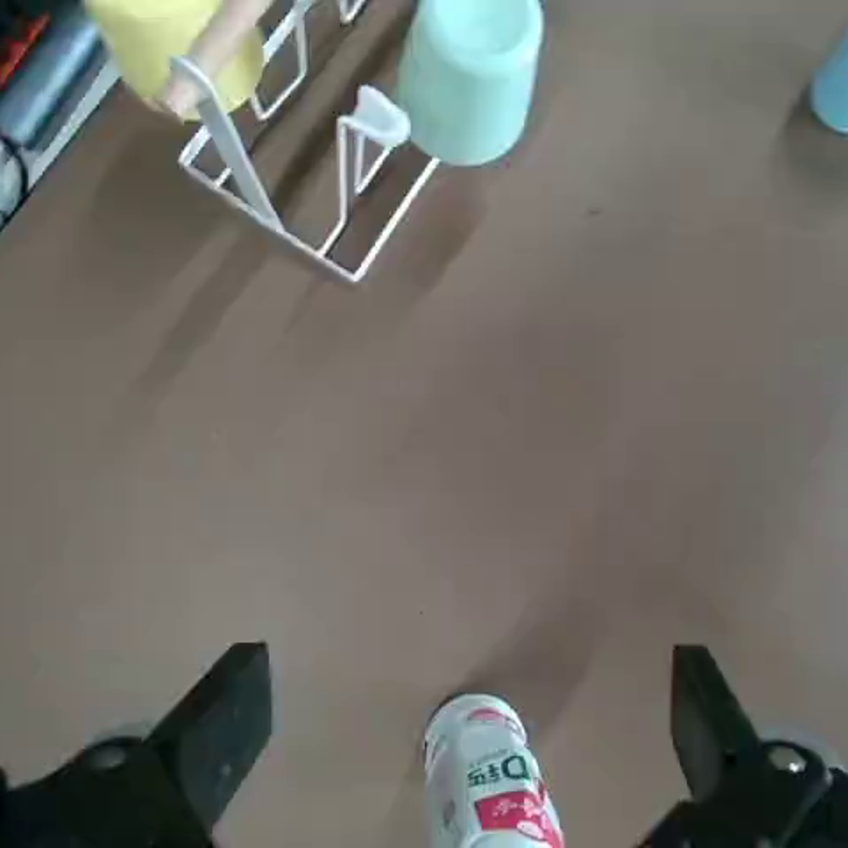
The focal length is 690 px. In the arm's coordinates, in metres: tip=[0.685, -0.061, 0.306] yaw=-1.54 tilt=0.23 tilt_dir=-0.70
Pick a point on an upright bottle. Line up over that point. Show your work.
Upright bottle: pixel (489, 792)
Spot straight below the gripper: (435, 530)
Offset right in the picture ≈ 0.022 m
Offset up in the picture ≈ -0.116 m
Picture right, in the arm's axes = (cos(yaw), sin(yaw)) = (cos(-1.54), sin(-1.54)) = (0.031, -1.000)
Picture up, in the arm's axes = (-sin(yaw), cos(yaw)) = (1.000, 0.031)
Move = offset right × picture right + offset up × picture up = 0.022 × (0.031, -1.000) + (-0.116) × (1.000, 0.031) = (-0.115, -0.026) m
Goal = tip + move = (0.685, -0.061) + (-0.115, -0.026) = (0.570, -0.087) m
Length of the move = √((-0.115)² + (-0.026)²) = 0.118 m
Lined up before the move (within 0.02 m)? 0.118 ≥ 0.02, so no
